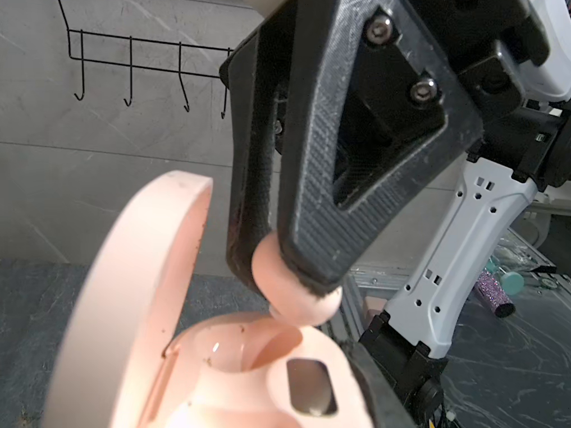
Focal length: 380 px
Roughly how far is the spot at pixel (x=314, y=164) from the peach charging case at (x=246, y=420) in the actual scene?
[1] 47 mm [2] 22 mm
[1]
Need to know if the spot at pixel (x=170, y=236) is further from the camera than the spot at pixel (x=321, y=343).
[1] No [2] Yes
[1]
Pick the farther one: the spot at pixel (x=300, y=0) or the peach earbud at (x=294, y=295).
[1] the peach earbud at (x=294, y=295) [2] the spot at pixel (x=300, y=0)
[2]
